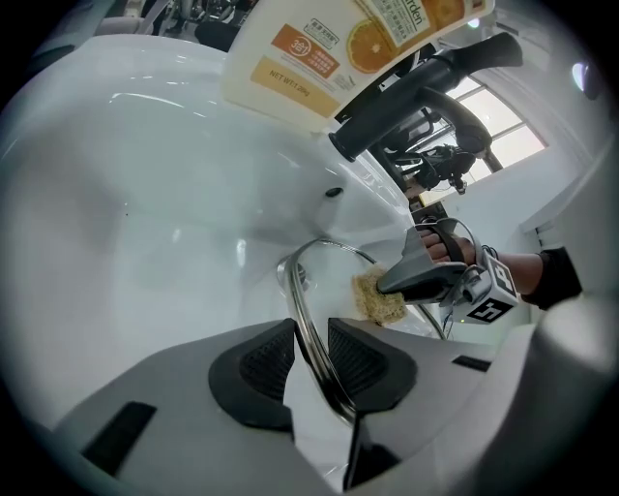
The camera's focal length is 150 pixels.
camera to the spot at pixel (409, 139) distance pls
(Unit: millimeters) about 1015 mm
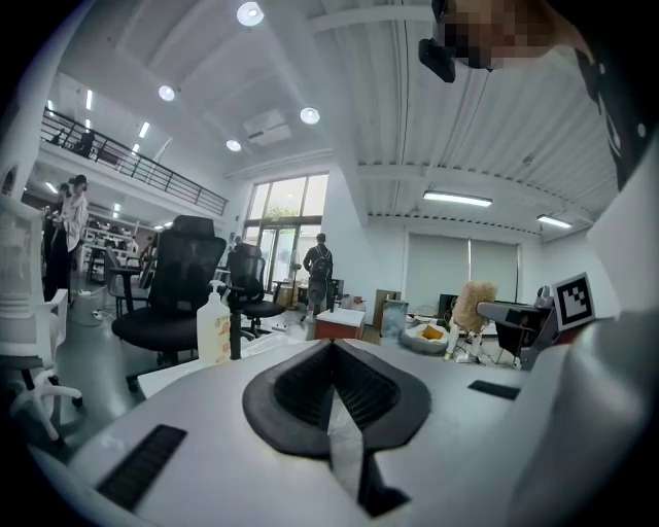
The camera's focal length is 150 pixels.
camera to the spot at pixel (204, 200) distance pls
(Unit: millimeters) about 4901 mm
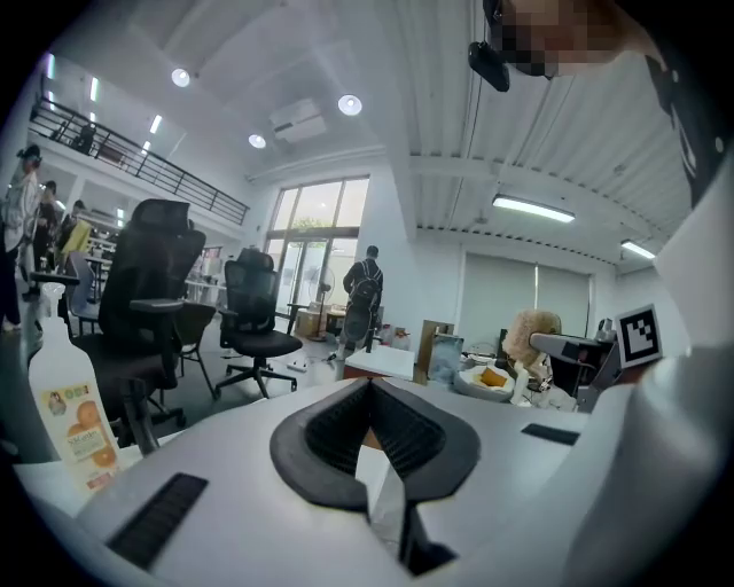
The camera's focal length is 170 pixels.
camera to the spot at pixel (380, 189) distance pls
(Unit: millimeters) about 3986 mm
